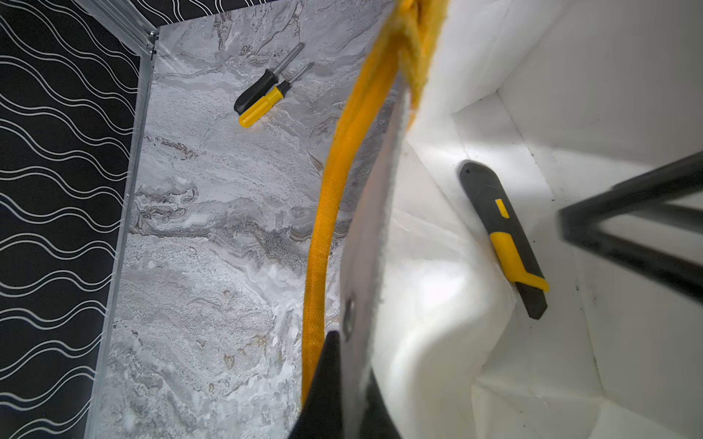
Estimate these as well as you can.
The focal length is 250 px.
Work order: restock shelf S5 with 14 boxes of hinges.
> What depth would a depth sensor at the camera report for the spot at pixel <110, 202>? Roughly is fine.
Its depth is about 39 centimetres.
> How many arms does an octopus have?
An octopus has eight arms.
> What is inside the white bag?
A black and yellow utility knife
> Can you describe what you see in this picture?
A white bag with an orange-yellow handle has a black and yellow tool inside it, and two more tools lie on a grey marbled surface beside it.
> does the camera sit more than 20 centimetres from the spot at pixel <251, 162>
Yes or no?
yes
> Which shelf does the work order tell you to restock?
The work order says to restock shelf S5.
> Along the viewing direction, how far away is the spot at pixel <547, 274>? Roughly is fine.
The camera is 26 centimetres from the spot at pixel <547, 274>.
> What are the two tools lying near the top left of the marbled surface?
Two screwdrivers
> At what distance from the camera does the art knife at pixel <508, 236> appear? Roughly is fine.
Roughly 26 centimetres.
